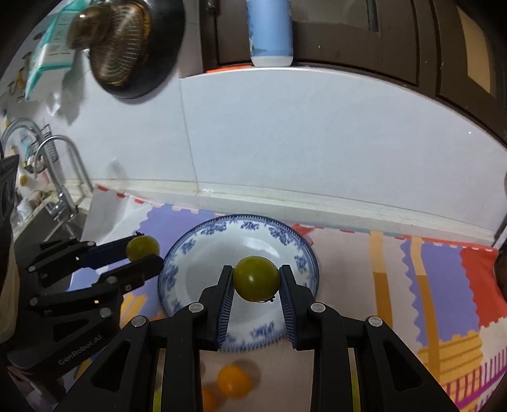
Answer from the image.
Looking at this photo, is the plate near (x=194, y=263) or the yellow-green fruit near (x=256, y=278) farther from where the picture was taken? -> As for the plate near (x=194, y=263) and the yellow-green fruit near (x=256, y=278), the farther away is the plate.
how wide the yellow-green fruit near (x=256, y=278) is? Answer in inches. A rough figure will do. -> For the yellow-green fruit near (x=256, y=278), the width is 1in.
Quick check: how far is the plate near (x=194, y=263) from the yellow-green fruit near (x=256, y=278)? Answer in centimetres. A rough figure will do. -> The actual distance between the plate near (x=194, y=263) and the yellow-green fruit near (x=256, y=278) is close to 20cm.
